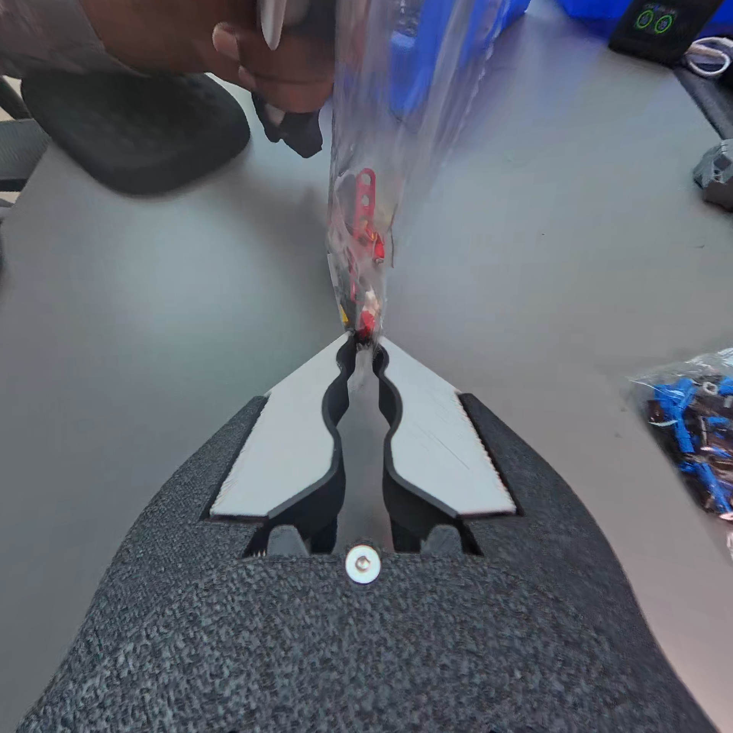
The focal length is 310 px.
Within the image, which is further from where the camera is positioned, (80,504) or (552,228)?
(552,228)

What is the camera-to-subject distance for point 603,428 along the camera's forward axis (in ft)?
0.563

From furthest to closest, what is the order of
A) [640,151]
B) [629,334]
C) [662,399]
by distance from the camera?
[640,151] > [629,334] > [662,399]

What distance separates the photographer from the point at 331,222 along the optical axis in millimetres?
127

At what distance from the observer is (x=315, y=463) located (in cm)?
7.4

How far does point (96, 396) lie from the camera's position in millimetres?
168

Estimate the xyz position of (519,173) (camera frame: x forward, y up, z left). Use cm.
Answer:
(25.3, 15.9, -12.6)

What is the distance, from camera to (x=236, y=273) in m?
0.204

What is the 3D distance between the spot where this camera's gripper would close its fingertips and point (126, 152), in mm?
230

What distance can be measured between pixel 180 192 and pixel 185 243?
0.050 metres

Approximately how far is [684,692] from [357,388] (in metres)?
0.145

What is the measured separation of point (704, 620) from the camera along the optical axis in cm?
13.8

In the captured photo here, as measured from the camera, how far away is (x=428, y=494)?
0.067 meters

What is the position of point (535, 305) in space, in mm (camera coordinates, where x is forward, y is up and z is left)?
(203, 40, -111)

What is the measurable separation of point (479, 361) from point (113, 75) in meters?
0.365

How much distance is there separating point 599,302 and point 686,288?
0.219ft

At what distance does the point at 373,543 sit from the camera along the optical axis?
14.6 centimetres

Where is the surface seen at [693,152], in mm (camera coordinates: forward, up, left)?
(273, 190, -291)

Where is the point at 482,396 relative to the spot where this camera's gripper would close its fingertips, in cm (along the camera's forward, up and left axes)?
(2.4, -3.1, -6.7)

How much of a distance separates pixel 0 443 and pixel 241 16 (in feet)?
0.821

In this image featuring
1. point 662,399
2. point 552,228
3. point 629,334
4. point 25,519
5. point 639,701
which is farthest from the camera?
point 552,228

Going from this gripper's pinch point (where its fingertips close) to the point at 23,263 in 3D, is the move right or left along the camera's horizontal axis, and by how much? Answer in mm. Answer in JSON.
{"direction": "left", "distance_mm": 222}

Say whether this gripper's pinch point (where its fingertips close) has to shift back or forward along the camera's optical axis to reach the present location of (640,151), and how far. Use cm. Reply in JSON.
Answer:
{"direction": "forward", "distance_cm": 11.8}

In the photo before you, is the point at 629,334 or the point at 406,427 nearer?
the point at 406,427

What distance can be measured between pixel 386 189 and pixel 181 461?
157 mm

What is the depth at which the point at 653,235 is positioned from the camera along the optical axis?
0.232m

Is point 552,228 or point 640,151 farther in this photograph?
point 640,151
